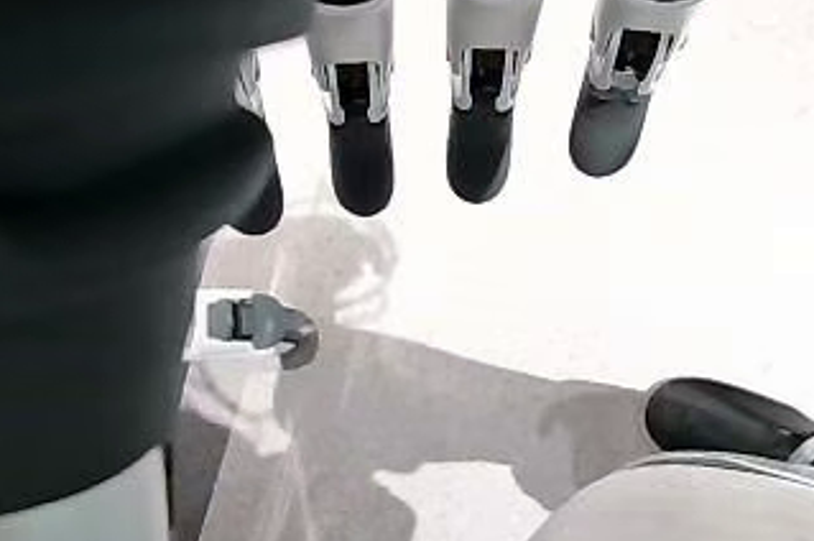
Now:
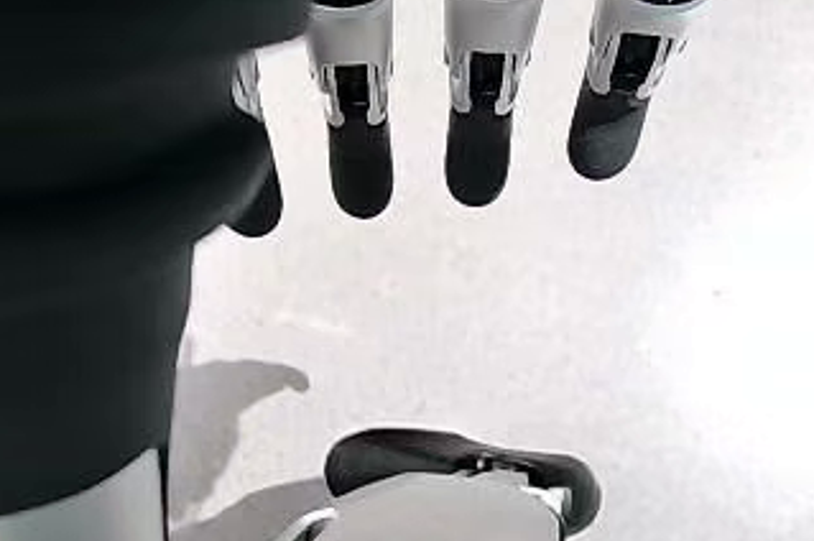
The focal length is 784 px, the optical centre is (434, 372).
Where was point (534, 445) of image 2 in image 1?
out of view
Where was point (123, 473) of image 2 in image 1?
on the gripper
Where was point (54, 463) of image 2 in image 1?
on the gripper
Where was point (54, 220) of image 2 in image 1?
on the gripper
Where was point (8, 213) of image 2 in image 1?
on the gripper
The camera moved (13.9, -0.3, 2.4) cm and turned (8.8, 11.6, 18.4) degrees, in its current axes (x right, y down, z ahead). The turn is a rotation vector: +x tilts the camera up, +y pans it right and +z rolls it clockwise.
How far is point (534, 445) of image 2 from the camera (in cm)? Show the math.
In image 1: out of view, so can't triangulate
Depth ≈ 64.8 cm
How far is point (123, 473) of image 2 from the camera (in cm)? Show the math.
In image 1: it moves with the camera, so can't triangulate
Depth ≈ 6.5 cm
